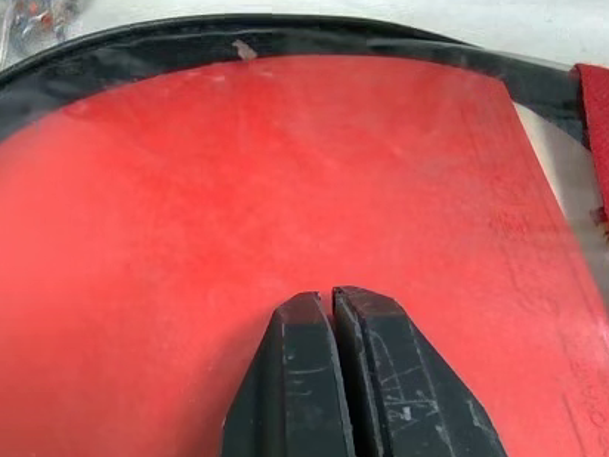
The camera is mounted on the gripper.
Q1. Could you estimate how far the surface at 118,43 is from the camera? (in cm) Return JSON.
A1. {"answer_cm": 15.0}

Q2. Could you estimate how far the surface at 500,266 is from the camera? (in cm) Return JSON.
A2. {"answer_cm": 11.6}

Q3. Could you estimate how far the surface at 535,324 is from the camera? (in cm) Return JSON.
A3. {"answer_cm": 10.8}

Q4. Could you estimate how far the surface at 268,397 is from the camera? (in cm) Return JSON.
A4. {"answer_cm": 6.9}

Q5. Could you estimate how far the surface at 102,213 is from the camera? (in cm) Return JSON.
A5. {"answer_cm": 12.1}

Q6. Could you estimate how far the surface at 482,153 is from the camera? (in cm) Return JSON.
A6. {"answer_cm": 13.7}

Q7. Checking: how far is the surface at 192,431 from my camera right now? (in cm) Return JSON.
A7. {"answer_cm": 9.4}

